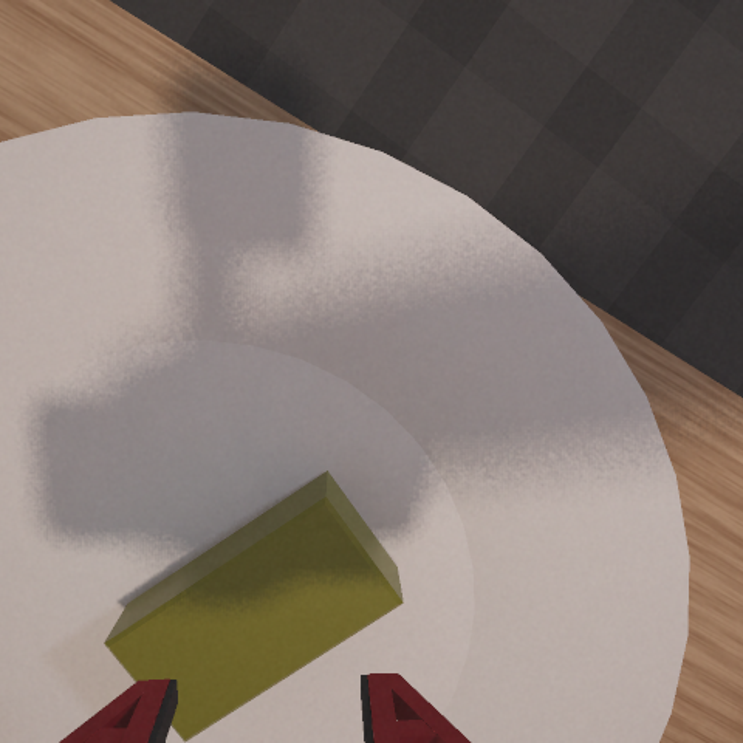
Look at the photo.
<question>Where's the plate at (x=206, y=387) relative to you, gripper frame, all three ways, in inches? Leave out the unit. Count right and up and forward as positive.</question>
<answer>(-0.9, 1.2, 3.5)</answer>
<question>Tell me whether pixel (x=28, y=726) is above or below the gripper axis in the wrist view, and how far. (Unit: inches) Leave out the unit. Positive means up.</question>
<answer>-2.8</answer>
<question>4 inches forward along the gripper axis — would that still leave it short of the block at (x=259, y=606)?</question>
<answer>no</answer>
<question>how much do we shift the wrist sideways to center the fingers on the block at (x=259, y=606)
(Unit: inches) Leave out the unit. Count right as positive.</question>
<answer>-0.3</answer>
<question>left or right for pixel (x=28, y=726)</question>
<answer>left</answer>
<question>How much left-right adjustment before the fingers are lined up with pixel (x=533, y=599), in inches? Leave out the unit. Count right as positive.</question>
<answer>2.6</answer>
<question>How far should the fingers shift up or down, in the wrist frame, to be in line with pixel (x=570, y=469), in inches? Leave out the unit. Use signs: + is up.</question>
<answer>0.4</answer>
